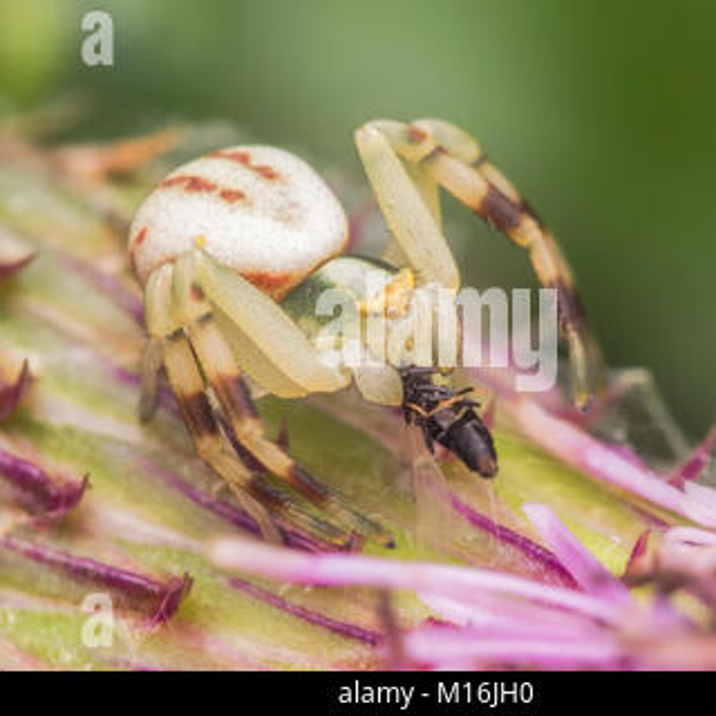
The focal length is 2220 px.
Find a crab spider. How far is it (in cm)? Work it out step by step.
Position in the image: (271, 287)
Edges: (146, 372), (526, 206)
Apparent size = sqrt((526 - 146)**2 + (372 - 206)**2) = 415 px
Actual size ~ 1.0 cm
Distance = focal length * actual size / apparent size = 2220 * 1.0 / 415 = 5.3 cm
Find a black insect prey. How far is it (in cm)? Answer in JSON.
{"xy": [448, 419], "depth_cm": 5.2}
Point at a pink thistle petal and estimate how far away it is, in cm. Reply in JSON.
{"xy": [392, 573], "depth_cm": 4.8}
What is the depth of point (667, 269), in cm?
7.4
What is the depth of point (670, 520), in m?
0.055
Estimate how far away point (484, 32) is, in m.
0.074
